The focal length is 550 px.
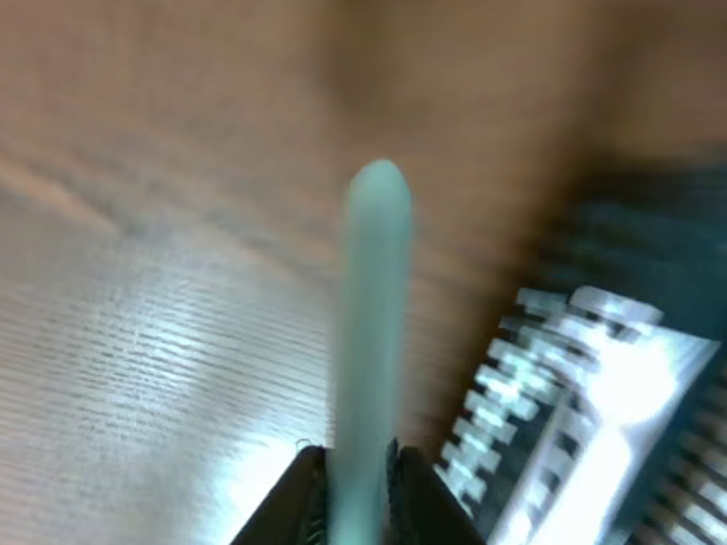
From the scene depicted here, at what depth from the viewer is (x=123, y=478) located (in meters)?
0.245

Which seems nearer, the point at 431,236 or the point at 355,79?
the point at 355,79

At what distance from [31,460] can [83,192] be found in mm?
123

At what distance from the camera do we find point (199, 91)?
0.210 meters

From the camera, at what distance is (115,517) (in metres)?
0.249

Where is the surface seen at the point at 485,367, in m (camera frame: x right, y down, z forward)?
(0.056, 0.044, 0.254)

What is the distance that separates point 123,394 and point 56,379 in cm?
2.8

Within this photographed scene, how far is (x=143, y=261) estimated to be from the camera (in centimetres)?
22.3

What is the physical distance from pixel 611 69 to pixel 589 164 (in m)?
0.039

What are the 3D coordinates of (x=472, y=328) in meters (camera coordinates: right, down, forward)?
(0.049, 0.026, 0.251)

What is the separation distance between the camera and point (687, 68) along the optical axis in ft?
0.771

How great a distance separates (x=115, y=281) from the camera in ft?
0.732

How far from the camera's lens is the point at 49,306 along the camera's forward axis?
0.728ft

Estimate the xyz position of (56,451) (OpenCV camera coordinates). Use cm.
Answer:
(-13.7, 8.0, 23.7)

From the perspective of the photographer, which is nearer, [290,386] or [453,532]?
[453,532]

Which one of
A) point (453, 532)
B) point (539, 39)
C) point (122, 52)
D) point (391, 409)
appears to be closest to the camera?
point (453, 532)

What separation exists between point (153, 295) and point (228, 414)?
63mm

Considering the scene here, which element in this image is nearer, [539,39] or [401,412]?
[539,39]

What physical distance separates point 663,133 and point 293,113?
0.527ft

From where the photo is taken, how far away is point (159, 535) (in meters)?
0.255

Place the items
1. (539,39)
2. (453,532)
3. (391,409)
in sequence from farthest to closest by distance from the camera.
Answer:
1. (391,409)
2. (539,39)
3. (453,532)

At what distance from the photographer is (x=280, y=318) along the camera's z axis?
23.7cm
